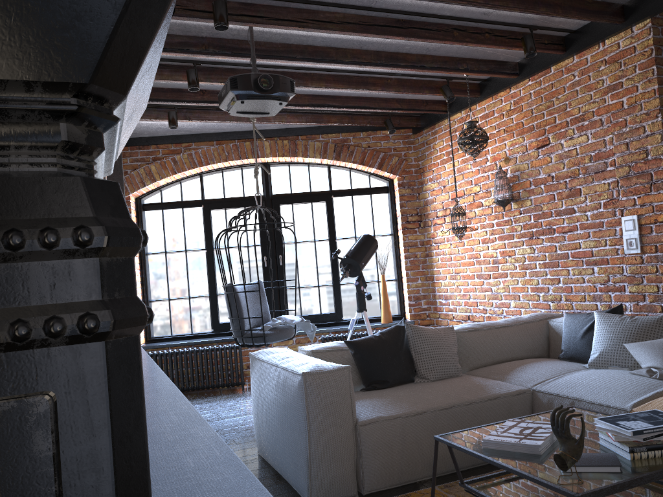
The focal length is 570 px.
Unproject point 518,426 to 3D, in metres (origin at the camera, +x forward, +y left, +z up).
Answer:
(2.29, -0.74, -0.70)

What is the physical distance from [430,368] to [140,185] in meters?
3.94

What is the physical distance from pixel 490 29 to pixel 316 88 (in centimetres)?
140

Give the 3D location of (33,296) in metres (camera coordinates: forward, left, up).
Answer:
(0.21, 0.11, -0.02)

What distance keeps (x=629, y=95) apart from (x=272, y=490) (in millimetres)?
3377

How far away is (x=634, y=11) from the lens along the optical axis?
373 cm

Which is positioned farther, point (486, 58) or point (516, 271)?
point (516, 271)

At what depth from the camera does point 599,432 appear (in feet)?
6.89

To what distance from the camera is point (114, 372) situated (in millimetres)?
225

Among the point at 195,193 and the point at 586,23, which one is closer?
the point at 586,23

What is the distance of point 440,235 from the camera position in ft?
19.9

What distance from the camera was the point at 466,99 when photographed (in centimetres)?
542

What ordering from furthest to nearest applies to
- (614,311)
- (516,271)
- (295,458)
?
(516,271)
(614,311)
(295,458)

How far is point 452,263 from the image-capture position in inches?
232

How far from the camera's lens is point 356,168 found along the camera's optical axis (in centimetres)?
654

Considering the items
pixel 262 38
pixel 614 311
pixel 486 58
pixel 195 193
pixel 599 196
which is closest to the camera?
pixel 614 311

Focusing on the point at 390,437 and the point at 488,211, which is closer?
the point at 390,437

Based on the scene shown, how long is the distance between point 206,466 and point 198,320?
43348mm

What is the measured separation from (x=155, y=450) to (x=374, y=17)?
3.32 metres

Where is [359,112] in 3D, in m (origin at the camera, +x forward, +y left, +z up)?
(5.84, -0.28, 1.42)

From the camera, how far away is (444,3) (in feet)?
10.9

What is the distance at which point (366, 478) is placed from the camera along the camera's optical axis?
2.84 m

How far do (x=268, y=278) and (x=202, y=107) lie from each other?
2074mm
